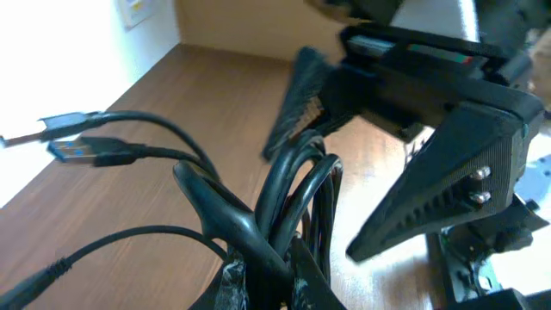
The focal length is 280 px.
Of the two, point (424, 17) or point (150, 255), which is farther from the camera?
point (150, 255)

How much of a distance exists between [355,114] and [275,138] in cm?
6.6

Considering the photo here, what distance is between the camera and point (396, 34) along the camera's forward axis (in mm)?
146

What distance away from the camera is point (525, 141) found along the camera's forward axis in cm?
10.2

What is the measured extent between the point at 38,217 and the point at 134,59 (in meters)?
0.449

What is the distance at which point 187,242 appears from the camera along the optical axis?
457 millimetres

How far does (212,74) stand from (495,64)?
2.557 feet

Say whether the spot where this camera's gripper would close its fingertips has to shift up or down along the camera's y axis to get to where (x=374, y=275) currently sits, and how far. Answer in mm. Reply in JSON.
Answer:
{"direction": "down", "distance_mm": 156}

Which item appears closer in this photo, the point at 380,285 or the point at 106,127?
the point at 380,285

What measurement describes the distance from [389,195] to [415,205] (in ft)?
0.035

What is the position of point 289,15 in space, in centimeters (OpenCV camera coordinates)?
(4.0, -40.6, 80.5)

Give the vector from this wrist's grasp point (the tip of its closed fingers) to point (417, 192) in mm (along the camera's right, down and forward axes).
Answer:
(56, -19, 13)

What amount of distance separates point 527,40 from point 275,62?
78.5 cm

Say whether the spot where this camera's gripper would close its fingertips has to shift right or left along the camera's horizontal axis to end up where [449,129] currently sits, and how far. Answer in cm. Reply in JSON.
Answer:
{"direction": "right", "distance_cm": 6.7}

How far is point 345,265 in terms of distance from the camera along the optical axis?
1.463 feet

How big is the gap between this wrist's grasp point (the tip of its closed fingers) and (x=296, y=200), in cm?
2.0

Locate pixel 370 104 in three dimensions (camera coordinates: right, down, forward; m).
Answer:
(0.063, -0.034, 0.187)

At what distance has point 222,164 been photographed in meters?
0.578

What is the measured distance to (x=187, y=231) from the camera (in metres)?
0.466

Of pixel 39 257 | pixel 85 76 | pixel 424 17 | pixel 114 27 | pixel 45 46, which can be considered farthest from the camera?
pixel 114 27

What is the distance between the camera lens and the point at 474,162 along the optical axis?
3.97 inches

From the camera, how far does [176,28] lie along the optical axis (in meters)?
0.900

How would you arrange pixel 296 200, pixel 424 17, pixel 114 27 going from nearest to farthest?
pixel 296 200
pixel 424 17
pixel 114 27

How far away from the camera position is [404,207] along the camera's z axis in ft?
0.368

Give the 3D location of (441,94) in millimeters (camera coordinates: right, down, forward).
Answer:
(70, -26, 118)

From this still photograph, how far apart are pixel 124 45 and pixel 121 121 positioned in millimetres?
200
